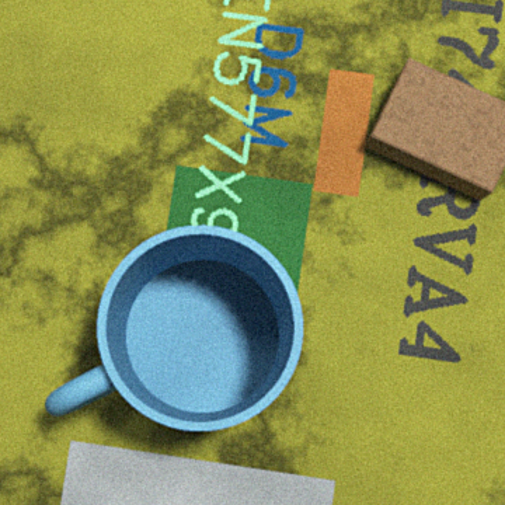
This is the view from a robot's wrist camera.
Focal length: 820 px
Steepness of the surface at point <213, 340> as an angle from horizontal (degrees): 0°
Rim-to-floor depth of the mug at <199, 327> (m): 0.071 m
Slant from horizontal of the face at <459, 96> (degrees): 0°
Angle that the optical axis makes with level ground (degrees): 81°
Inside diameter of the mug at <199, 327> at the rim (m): 0.070 m
